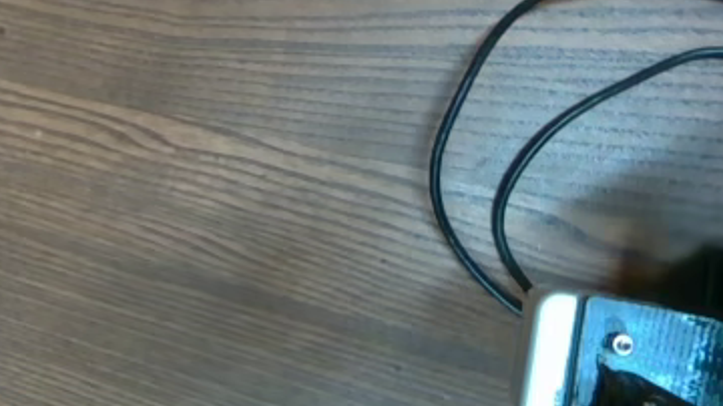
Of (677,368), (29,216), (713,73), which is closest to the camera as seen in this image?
(677,368)

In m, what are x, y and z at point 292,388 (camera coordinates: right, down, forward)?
(-0.033, 0.088, 0.312)

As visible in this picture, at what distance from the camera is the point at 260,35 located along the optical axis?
1.033 ft

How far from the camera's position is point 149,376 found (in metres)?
0.317

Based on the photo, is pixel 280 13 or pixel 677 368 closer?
pixel 677 368

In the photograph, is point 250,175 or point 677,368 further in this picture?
point 250,175

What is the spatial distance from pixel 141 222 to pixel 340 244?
100 millimetres

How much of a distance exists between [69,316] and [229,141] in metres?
0.121

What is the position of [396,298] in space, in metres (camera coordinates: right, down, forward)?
(0.015, 0.044, 0.309)

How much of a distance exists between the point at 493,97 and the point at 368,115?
57 millimetres

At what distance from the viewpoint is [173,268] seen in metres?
0.316

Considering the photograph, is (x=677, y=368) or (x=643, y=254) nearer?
(x=677, y=368)

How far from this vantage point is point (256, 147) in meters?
0.314

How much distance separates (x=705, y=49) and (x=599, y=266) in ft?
0.348

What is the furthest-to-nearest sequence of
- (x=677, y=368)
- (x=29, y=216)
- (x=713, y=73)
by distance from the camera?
1. (x=29, y=216)
2. (x=713, y=73)
3. (x=677, y=368)

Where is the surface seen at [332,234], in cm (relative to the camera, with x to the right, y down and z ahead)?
(-1.5, 1.4, 31.1)

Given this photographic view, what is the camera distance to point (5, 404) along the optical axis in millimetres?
322

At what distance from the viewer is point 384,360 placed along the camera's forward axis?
1.014ft

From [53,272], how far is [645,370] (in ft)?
0.886

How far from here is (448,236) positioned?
1.003ft

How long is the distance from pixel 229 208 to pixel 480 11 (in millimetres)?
151

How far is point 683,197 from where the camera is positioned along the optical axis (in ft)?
0.989

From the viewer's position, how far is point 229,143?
31.5cm
